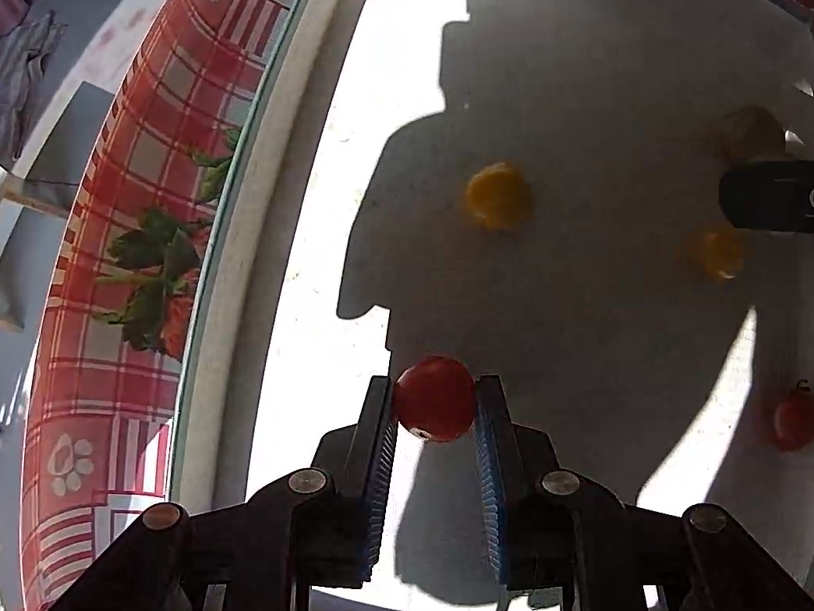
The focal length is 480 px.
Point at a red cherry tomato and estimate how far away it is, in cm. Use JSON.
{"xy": [433, 394], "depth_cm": 11.7}
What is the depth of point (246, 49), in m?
0.142
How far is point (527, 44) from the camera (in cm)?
16.2
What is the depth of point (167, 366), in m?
0.124
